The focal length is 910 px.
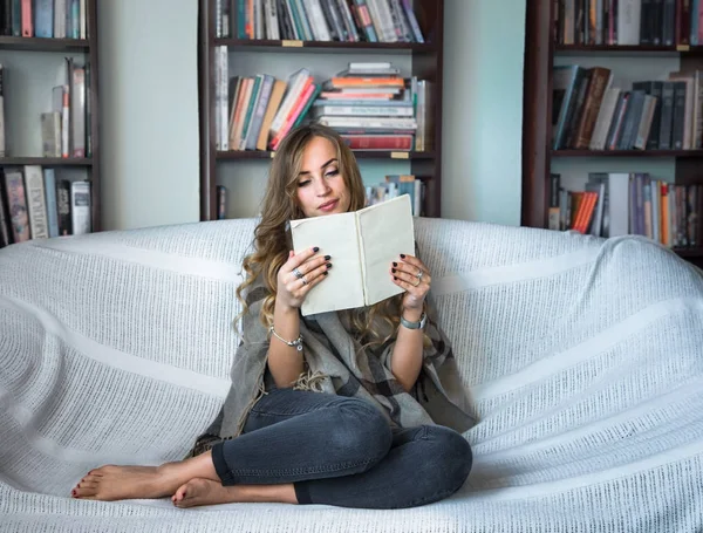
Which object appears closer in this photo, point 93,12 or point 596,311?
point 596,311

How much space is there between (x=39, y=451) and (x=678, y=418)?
1.20m

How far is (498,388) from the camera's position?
1958 mm

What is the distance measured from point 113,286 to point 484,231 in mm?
850

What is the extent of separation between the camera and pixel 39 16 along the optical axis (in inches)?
100.0

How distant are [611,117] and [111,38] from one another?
160 cm

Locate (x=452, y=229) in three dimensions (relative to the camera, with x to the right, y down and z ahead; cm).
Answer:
(24, -9, 211)

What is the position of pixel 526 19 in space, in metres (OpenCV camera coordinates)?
(0.58, -0.82, 2.99)

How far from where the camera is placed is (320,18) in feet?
8.95

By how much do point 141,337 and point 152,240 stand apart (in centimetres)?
24

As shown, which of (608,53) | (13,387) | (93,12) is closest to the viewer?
(13,387)

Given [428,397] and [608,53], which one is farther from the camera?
[608,53]

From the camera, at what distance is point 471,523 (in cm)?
142

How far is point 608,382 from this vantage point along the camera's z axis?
1867 millimetres

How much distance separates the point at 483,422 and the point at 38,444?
884mm

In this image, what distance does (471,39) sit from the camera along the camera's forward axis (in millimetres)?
3010

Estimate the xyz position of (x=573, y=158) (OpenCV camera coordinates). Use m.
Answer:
(0.76, -0.37, 3.12)

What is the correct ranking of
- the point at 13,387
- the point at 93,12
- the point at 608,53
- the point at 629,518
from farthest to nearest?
1. the point at 608,53
2. the point at 93,12
3. the point at 13,387
4. the point at 629,518

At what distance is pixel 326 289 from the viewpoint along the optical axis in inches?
65.9

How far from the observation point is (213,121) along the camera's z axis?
8.66ft

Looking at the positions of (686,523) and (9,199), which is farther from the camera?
(9,199)

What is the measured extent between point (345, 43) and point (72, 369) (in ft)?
4.29

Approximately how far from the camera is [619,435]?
1716 mm
